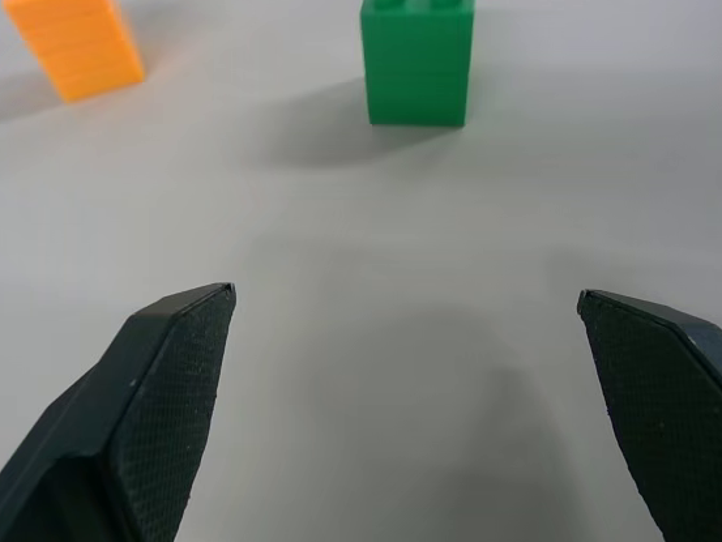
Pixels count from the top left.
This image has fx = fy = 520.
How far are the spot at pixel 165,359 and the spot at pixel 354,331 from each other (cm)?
It's about 5.7 cm.

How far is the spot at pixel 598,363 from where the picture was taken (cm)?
I'd estimate 9.2 cm.

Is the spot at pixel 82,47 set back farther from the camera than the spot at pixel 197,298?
yes

